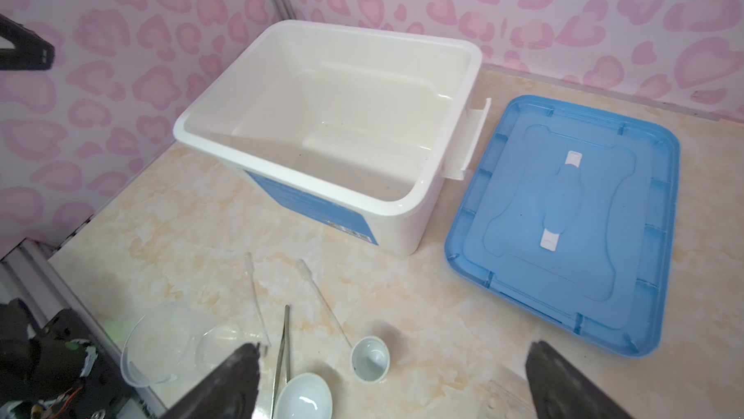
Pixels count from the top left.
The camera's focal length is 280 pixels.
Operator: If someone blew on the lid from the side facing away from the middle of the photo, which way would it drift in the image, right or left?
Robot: left
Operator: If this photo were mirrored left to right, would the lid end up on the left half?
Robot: yes
